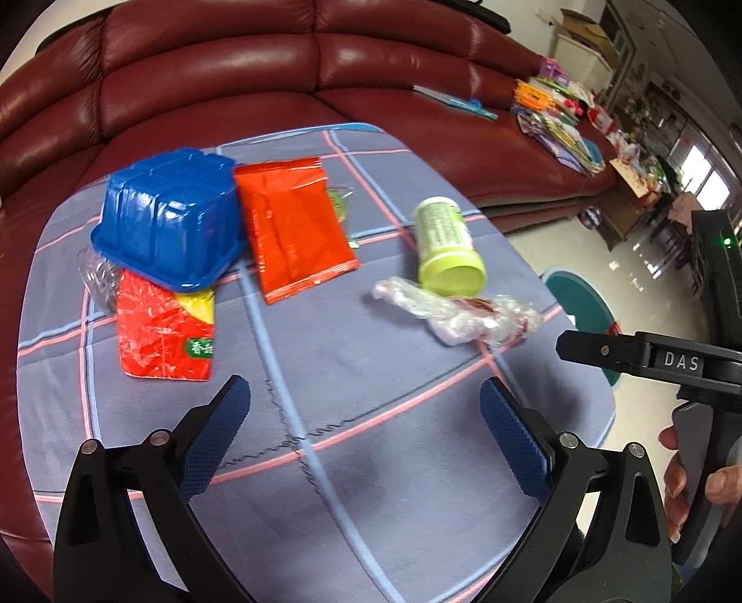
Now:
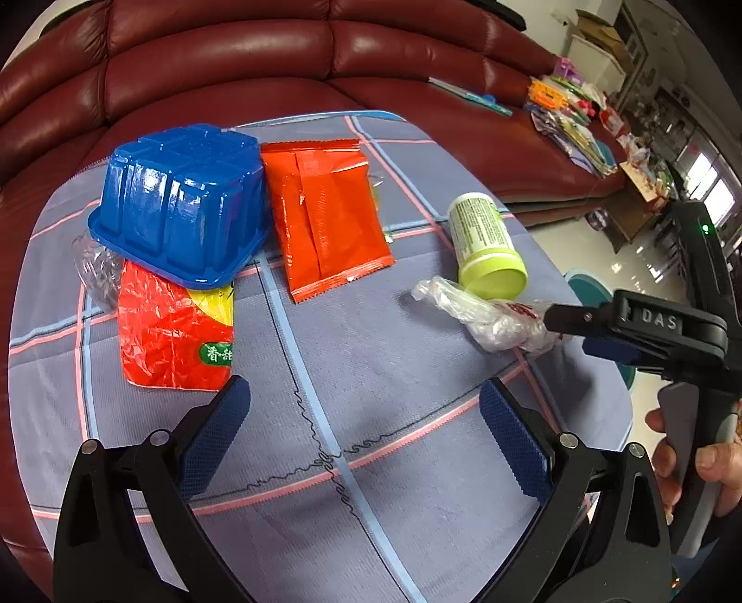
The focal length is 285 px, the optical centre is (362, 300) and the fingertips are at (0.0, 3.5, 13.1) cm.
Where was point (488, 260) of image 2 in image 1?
[443, 258]
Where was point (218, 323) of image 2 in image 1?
[200, 321]
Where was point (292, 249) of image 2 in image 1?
[264, 257]
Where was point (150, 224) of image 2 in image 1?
[142, 239]
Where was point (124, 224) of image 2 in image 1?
[122, 239]
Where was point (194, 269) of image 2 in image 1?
[180, 276]
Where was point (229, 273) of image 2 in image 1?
[209, 278]
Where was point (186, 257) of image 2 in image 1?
[173, 266]
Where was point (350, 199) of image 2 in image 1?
[313, 211]
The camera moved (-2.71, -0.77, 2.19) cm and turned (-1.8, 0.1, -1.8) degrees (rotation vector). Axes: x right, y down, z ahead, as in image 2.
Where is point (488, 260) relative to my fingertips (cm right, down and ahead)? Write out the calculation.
Match in image 1: (443, 258)
Lens distortion: too large to triangulate
Depth ≈ 18.8 cm
Right of the camera ≈ 8.9 cm
Down from the camera ≈ -2.9 cm
From the fingertips = (right, down, depth) - fingertips = (8.9, -2.9, 18.8) - (0.0, 3.5, 13.1) = (8.9, -6.4, 5.7) cm
Between the fingers? no
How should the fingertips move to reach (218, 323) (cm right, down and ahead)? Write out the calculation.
Match in image 1: (200, 321)
Lens distortion: too large to triangulate
Depth ≈ 15.1 cm
Right of the camera ≈ -8.4 cm
Down from the camera ≈ 1.3 cm
From the fingertips = (right, down, depth) - fingertips = (-8.4, 1.3, 15.1) - (0.0, 3.5, 13.1) = (-8.4, -2.2, 2.0) cm
Between the fingers? no
